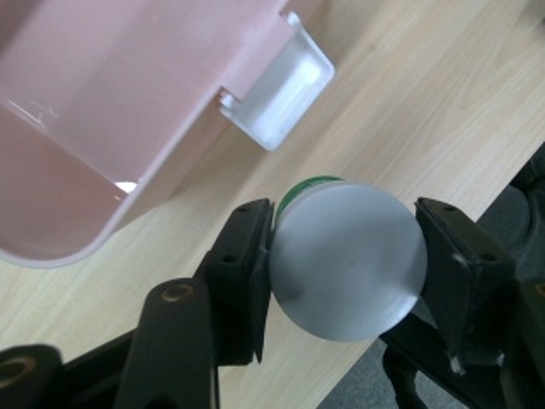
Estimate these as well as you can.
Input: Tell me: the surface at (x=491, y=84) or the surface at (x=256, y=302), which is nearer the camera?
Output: The surface at (x=256, y=302)
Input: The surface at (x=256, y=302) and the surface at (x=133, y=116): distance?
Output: 20.7 centimetres
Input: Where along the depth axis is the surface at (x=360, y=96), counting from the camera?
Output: 25.8 centimetres
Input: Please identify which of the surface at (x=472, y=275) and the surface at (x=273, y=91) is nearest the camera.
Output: The surface at (x=472, y=275)
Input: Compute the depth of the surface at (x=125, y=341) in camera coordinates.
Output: 6.9 centimetres
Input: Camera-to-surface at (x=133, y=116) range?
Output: 25.1 centimetres
